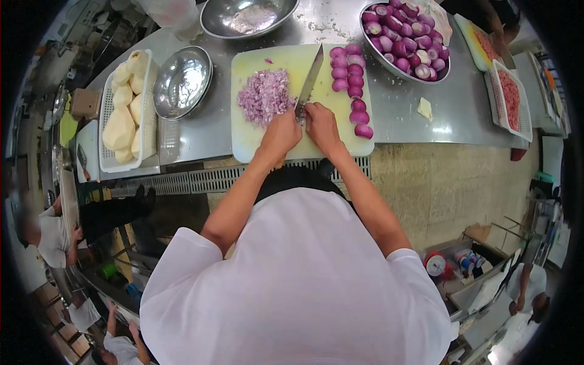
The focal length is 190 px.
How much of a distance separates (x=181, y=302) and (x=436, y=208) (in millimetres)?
2045

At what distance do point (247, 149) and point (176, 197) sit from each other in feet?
4.862

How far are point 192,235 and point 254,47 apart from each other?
56.7 centimetres

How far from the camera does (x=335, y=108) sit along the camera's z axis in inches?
18.20

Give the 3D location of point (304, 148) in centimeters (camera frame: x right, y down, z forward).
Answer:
(3.6, -9.5, 51.7)

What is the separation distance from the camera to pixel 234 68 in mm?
458

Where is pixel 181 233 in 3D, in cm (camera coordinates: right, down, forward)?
(-18.5, 8.7, 26.7)

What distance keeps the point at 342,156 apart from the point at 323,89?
20.6cm

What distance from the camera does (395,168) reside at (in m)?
1.397

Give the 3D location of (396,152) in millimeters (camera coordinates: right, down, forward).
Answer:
(875, -251, 1378)

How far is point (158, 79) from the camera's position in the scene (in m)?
0.449

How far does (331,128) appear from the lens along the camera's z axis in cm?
39.9

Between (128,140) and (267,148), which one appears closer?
(267,148)

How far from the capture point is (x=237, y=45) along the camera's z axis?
0.478 m

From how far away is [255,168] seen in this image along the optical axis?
14.07 inches

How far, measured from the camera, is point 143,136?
44.5cm

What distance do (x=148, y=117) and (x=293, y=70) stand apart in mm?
498

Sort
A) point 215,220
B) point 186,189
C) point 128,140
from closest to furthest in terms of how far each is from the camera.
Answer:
point 215,220 < point 128,140 < point 186,189

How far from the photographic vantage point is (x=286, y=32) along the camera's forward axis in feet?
1.522

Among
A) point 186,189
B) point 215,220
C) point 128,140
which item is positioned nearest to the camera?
point 215,220

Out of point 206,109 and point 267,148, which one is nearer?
point 267,148

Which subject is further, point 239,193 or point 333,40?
point 333,40

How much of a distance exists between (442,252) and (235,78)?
219.3cm
